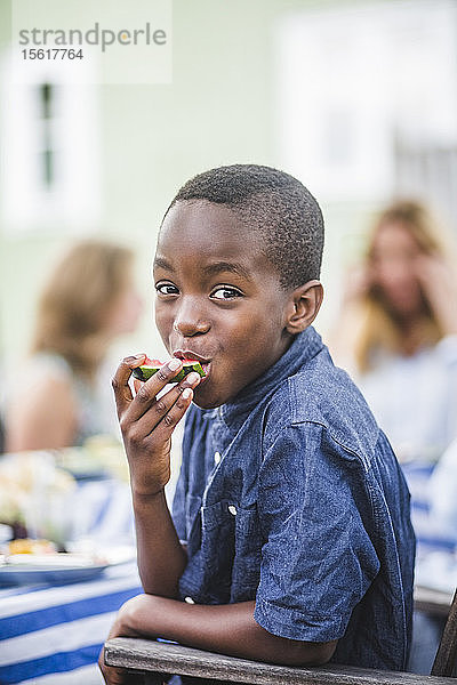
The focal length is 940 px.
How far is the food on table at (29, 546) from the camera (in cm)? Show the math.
Edge pixels: (7, 548), (55, 546)
Real size ≈ 11.5 cm
Size in the image = √((55 − 7)² + (548 − 546)²) = 48 px
Distance = focal length × real size ÷ size in the image = 940 × 11.5 ÷ 48 = 225.2 cm
